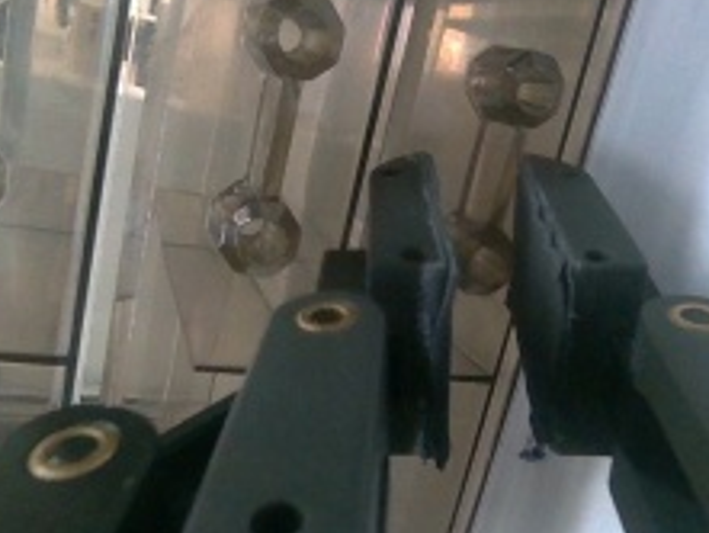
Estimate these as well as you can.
[INFO] measured depth of the spot at (704, 11) (cm): 9
[INFO] direct distance the spot at (341, 33)–the spot at (704, 11) (cm): 5
[INFO] camera-to-spot at (572, 62) distance (cm): 10
[INFO] farther of the spot at (530, 473) and the spot at (341, 33): spot at (530, 473)
[INFO] range to the spot at (328, 332) (cm): 7
[INFO] the spot at (271, 69) observed depth (cm): 9
